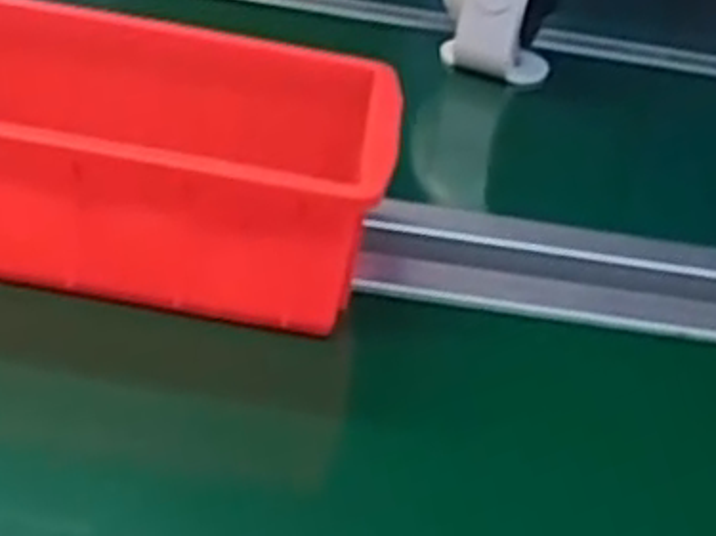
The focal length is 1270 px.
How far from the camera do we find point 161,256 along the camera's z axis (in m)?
0.636

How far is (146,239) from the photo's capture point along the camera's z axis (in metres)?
0.633

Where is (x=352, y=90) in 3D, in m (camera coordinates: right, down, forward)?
(-0.004, -0.110, 0.791)

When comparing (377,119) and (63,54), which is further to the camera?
(63,54)

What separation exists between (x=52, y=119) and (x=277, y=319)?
0.864 feet

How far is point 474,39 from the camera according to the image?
3.519 feet

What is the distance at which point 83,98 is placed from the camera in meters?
0.816

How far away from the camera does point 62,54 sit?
0.806 meters

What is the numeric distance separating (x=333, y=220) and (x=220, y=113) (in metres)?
0.222

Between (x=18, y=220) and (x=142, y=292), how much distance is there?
0.233ft

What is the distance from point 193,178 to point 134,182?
30 millimetres

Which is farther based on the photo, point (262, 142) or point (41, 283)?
point (262, 142)

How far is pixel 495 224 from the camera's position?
0.879 metres

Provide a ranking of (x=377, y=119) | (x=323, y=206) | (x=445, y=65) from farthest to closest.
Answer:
(x=445, y=65)
(x=377, y=119)
(x=323, y=206)

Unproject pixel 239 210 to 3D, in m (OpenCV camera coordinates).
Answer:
(-0.058, -0.028, 0.621)

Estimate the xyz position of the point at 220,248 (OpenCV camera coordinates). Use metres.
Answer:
(-0.068, -0.009, 0.631)

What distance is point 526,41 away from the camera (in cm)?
107.7

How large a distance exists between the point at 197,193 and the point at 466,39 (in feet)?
1.674

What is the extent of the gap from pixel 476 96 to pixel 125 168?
0.534 meters

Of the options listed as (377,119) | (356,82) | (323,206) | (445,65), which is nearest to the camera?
(323,206)

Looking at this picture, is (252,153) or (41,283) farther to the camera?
(252,153)

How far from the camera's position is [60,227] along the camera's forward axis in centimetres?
63.3

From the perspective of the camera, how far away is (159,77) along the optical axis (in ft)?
2.660
